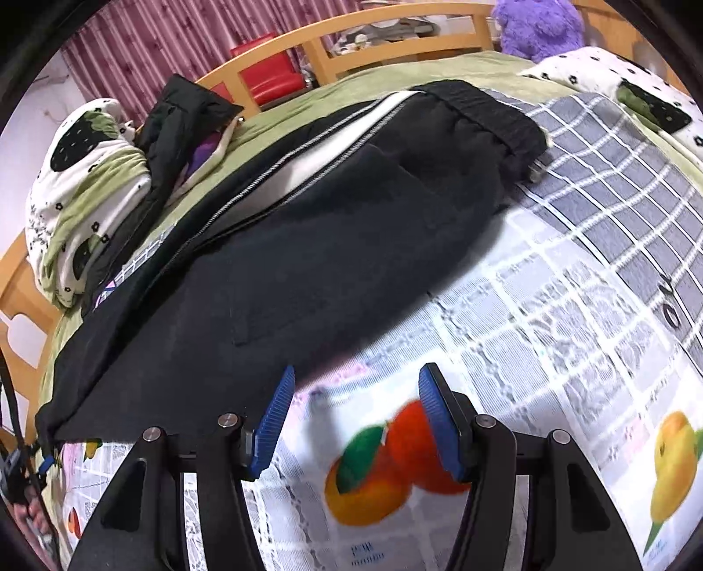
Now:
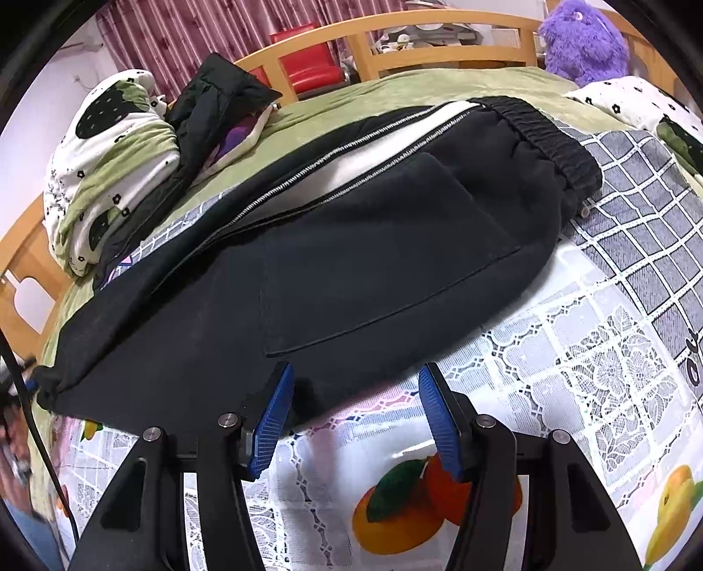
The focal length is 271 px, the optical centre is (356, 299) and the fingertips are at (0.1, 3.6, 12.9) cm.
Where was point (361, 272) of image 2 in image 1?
[314, 260]
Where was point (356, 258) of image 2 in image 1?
[310, 248]
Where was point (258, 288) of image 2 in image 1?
[226, 288]
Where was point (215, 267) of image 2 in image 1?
[189, 277]
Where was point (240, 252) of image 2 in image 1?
[210, 259]
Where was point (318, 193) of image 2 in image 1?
[277, 196]
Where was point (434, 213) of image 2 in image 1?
[379, 197]
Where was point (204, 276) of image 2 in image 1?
[181, 286]
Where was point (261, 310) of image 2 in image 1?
[229, 307]
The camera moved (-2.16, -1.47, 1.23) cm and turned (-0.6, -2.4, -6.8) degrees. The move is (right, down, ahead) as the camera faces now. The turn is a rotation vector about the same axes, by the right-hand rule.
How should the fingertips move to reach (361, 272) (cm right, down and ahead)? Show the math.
Match in image 1: (314, 260)
Lens distortion: small
Corrected for the turn = (314, 260) rotated by (0.6, 2.4, 6.8) degrees = (331, 253)
Disparity in x = 331 − 361 = -30 px
Pixels from centre = 331 − 356 = -25 px
Depth = (focal length × move right − pixels from centre × move ahead) / disparity = (271 × (-2.16) − (-25) × 1.23) / (-30) = (-585.36 − (-30.75)) / (-30) = -554.61 / (-30) = 18.5 cm
Right of the camera = (x − centre x) × depth / focal length = (361 − 356) × 18.5 / 271 = 0.3 cm
Down from the camera = (y − centre y) × depth / focal length = (272 − 299) × 18.5 / 271 = -1.8 cm
From the fingertips = (right, down, depth) − fingertips = (0.3, -1.8, 18.5) − (0.1, 3.6, 12.9) = (0.2, -5.4, 5.6) cm
Between the fingers? no
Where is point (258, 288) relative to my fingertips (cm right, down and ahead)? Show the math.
Match in image 1: (226, 288)
Lens distortion: too large to triangulate
Estimated depth ≈ 19.5 cm
Right of the camera ≈ -7.4 cm
Down from the camera ≈ -0.9 cm
From the fingertips = (right, down, depth) − fingertips = (-7.4, -0.9, 19.5) − (0.1, 3.6, 12.9) = (-7.5, -4.5, 6.6) cm
Between the fingers? no
